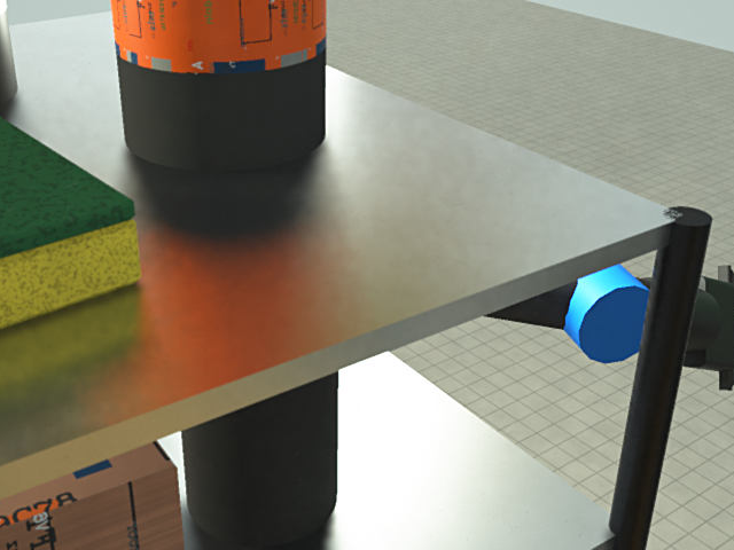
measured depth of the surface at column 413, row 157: 41 cm
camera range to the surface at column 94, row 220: 29 cm
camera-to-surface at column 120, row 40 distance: 39 cm
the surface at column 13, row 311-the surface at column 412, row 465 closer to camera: The surface at column 13, row 311
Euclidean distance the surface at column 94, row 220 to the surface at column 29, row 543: 11 cm
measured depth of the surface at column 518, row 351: 250 cm
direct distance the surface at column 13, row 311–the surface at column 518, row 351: 228 cm
